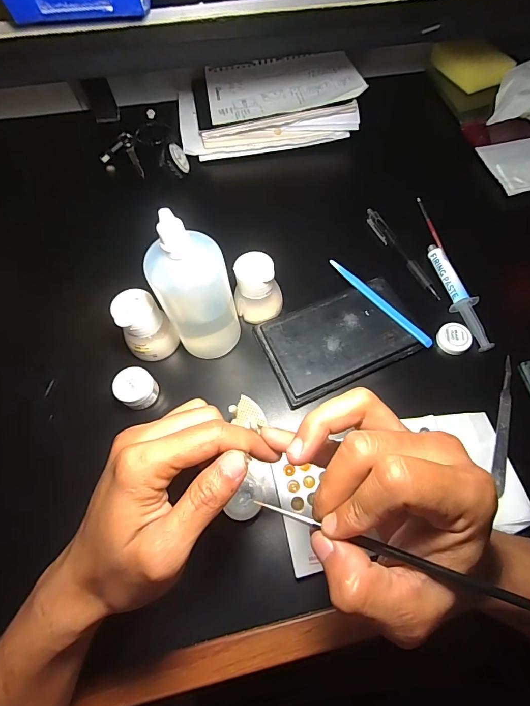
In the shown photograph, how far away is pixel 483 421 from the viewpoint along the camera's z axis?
1.050ft

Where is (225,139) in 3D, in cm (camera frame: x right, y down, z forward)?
(-5.0, -28.3, 49.1)

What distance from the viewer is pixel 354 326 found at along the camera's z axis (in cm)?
36.3

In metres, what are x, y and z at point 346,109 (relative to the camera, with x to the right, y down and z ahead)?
(0.112, -0.329, 0.486)

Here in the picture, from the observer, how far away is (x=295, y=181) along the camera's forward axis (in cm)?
53.7

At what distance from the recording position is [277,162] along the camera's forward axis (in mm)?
530

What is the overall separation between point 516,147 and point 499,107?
0.079 metres

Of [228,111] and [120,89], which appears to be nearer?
[228,111]

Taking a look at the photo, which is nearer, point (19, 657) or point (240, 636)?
point (19, 657)

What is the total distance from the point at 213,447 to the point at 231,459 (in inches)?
0.47

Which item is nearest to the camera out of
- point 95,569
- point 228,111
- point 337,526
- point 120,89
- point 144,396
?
point 337,526

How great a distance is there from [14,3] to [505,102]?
0.564 m

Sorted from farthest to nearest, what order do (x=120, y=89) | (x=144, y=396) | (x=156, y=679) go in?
(x=120, y=89) > (x=144, y=396) > (x=156, y=679)

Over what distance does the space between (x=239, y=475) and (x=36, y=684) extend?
150 mm

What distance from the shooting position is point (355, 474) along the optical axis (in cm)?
16.8

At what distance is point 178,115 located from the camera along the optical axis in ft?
1.736

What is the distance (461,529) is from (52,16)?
0.448 m

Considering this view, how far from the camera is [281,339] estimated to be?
1.193ft

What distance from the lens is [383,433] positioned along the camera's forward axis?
0.574 feet

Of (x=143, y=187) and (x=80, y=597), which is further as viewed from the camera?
(x=143, y=187)

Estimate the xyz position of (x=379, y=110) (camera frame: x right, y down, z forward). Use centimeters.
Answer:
(15.6, -32.8, 48.3)

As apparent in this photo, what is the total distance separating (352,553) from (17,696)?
0.623 ft

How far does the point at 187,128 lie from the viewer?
518 mm
